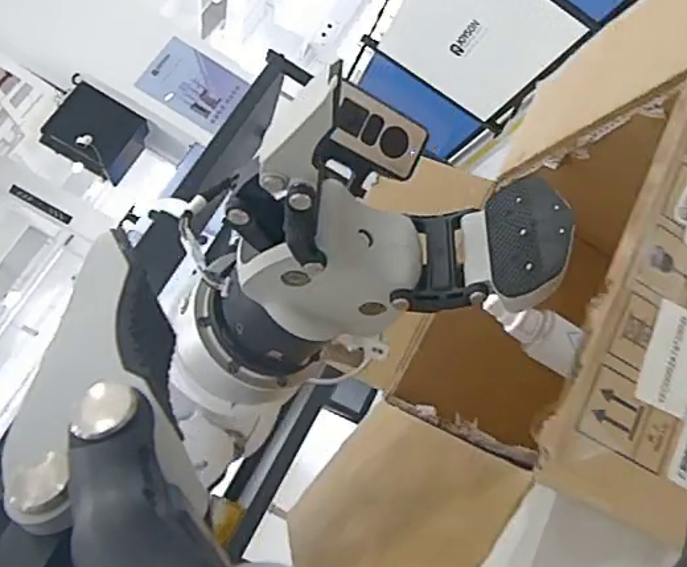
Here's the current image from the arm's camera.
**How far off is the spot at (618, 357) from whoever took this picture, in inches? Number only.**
11.4

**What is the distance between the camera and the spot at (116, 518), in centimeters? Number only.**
7.7

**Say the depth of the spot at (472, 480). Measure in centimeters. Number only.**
33.2

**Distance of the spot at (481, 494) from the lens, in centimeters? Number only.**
31.3

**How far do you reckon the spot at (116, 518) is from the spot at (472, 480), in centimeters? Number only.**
27.9

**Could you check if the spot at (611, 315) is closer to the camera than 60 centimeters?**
yes

